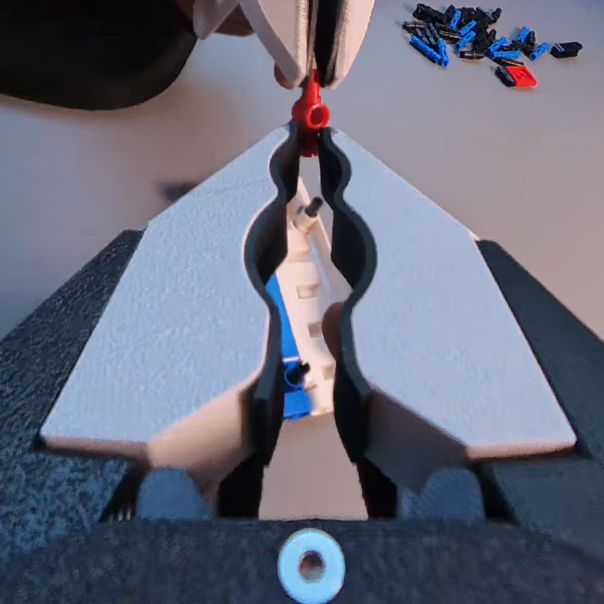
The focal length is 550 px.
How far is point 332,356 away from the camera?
21.3cm

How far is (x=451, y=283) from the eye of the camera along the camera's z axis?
0.086 meters

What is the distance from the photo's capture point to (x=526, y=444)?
6.8cm

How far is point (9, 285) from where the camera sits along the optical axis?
201 millimetres

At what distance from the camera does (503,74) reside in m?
0.325

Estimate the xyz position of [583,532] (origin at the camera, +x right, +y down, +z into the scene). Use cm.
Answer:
(2.9, 2.2, 6.2)

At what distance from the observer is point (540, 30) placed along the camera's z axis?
37.0 centimetres

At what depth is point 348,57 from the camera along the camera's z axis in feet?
0.441

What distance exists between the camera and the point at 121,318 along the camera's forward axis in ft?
0.270

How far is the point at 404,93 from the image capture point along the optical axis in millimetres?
300
